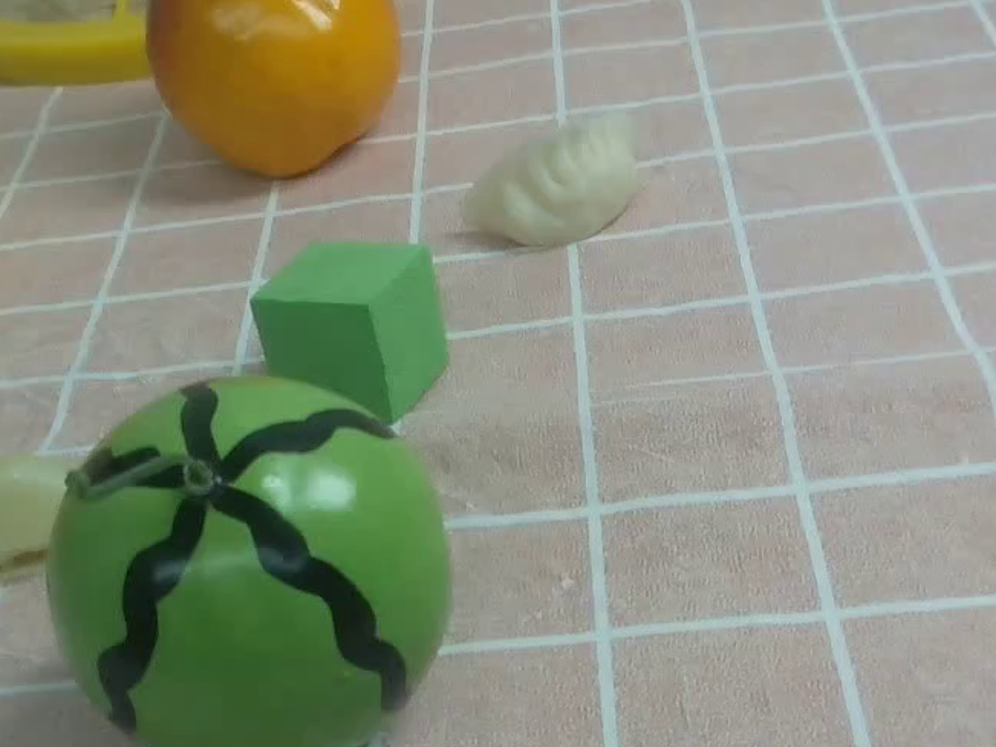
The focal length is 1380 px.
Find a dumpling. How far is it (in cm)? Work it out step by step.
Position in the image: (556, 181)
Endpoints: (471, 231), (635, 152)
Size in the image = √((635 - 471)² + (231 - 152)²) = 182 px
Actual size ≈ 5.4 cm
Distance = focal length × actual size / size in the image = 1380 × 5.4 / 182 = 40.9 cm
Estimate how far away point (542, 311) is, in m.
0.388
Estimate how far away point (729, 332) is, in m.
0.368
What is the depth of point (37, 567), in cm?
33.9
